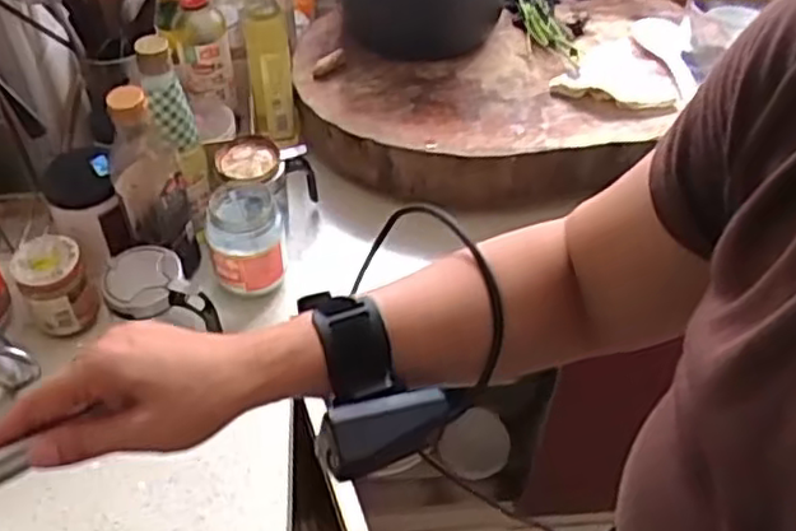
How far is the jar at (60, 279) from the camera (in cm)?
81.6
